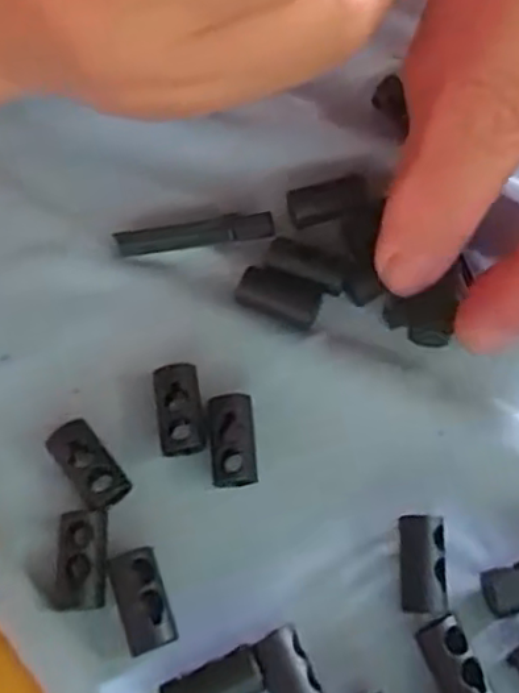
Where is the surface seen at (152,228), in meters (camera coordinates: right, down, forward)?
(-0.025, -0.028, 0.185)

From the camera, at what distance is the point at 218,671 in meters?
0.151

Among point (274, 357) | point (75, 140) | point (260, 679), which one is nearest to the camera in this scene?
point (260, 679)

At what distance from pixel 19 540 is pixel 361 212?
0.323 ft

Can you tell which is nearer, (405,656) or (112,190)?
(405,656)

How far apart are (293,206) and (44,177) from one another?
0.197 ft

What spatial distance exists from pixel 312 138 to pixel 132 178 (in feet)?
0.145

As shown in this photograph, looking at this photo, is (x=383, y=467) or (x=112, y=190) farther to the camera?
(x=112, y=190)

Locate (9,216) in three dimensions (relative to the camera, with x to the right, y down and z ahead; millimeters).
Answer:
(-58, -31, 188)

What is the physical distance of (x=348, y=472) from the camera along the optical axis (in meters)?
0.165

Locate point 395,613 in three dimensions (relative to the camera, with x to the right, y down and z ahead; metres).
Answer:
(0.027, 0.052, 0.157)

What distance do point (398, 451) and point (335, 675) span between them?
0.144ft

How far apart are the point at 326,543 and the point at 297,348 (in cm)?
4.1

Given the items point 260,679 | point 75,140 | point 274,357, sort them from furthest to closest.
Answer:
point 75,140 > point 274,357 > point 260,679

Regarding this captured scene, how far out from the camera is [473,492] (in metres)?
0.161

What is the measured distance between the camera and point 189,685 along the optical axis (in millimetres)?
151

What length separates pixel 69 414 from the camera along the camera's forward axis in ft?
0.568

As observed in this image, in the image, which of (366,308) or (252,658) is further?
(366,308)

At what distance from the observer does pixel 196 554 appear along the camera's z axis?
0.536ft

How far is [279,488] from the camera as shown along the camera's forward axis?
0.166 metres

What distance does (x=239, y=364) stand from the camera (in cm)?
17.2

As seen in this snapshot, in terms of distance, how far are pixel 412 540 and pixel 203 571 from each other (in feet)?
0.137

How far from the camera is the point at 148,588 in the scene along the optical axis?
0.155 metres
